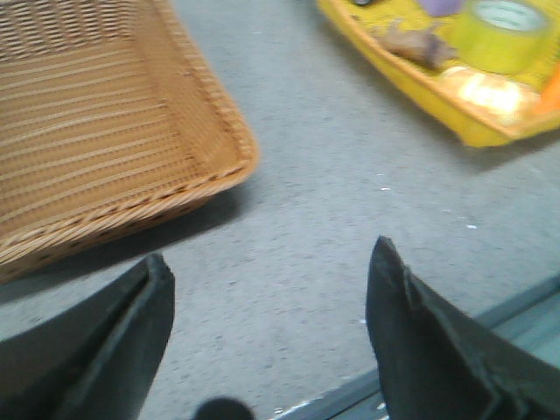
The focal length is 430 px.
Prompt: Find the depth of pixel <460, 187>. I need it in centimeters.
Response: 40.5 cm.

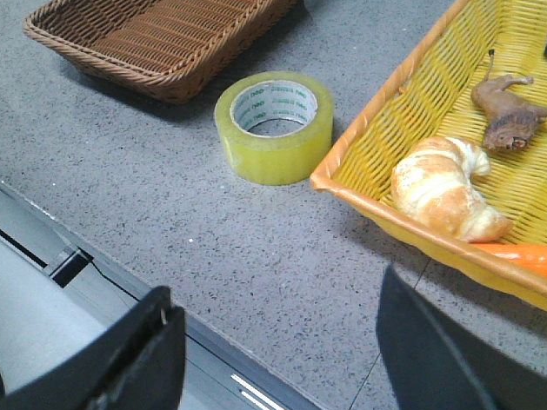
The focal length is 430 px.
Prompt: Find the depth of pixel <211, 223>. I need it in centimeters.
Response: 38.1 cm.

